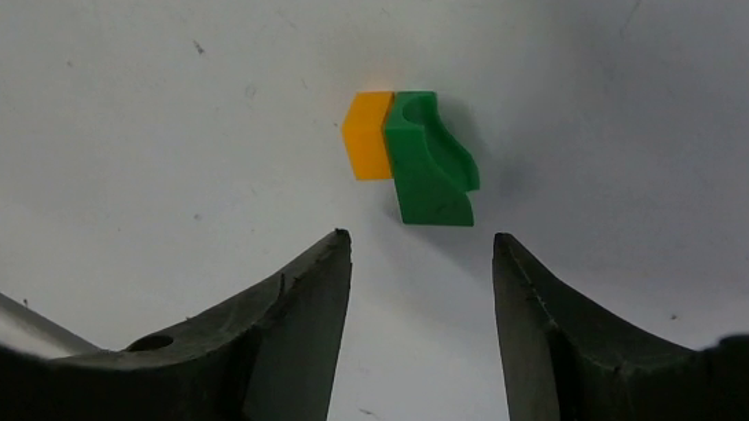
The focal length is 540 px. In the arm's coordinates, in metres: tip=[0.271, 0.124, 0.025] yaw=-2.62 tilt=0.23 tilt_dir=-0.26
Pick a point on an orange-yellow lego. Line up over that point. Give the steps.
Orange-yellow lego: at (370, 106)
Going straight down, the gripper lands at: (428, 208)
Error right in the picture ~ -0.013 m
Error up in the picture ~ 0.038 m
Picture right, in the arm's axes = (cos(yaw), sin(yaw)) = (cos(-2.62), sin(-2.62)) = (-0.867, -0.498)
Picture up, in the arm's axes = (-sin(yaw), cos(yaw)) = (0.498, -0.867)
Move = error right * picture right + error up * picture up = -0.013 * (-0.867, -0.498) + 0.038 * (0.498, -0.867) = (0.030, -0.026) m
New position = tip + move = (0.271, 0.124) + (0.030, -0.026) = (0.301, 0.098) m
Length of the move = sqrt(0.030**2 + (-0.026)**2) = 0.040 m
Lined up already (within 0.02 m)? 0.040 >= 0.02, so no
